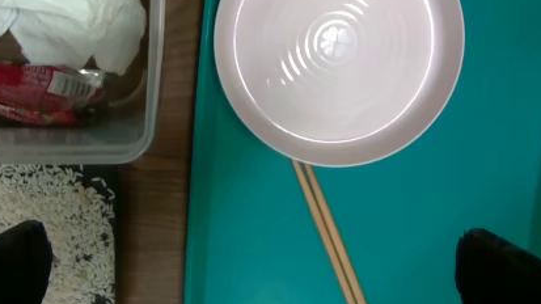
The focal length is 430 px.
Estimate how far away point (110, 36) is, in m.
0.31
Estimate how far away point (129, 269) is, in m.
0.34
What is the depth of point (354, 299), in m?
0.35
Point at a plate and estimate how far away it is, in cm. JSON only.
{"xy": [339, 26], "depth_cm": 32.7}
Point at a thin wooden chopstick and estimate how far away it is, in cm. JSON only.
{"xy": [299, 172], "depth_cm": 33.9}
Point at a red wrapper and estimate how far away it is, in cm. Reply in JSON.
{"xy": [34, 93], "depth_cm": 30.2}
